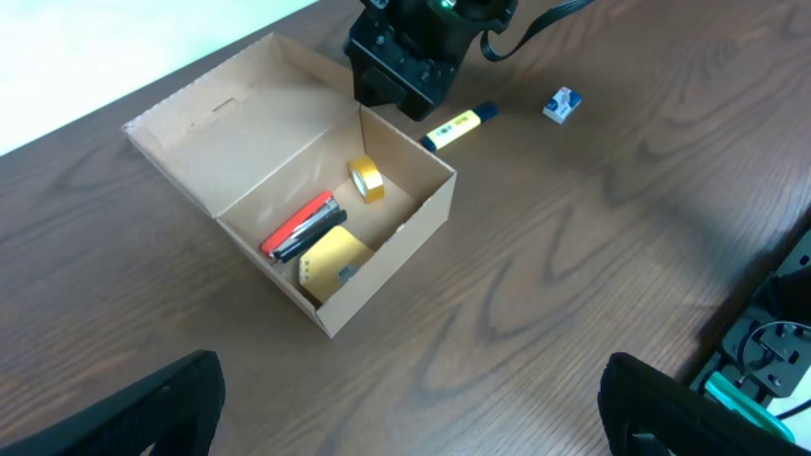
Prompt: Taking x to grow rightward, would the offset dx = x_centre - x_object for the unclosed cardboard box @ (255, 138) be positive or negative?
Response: Positive

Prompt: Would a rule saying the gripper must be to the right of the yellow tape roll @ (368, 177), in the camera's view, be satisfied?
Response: Yes

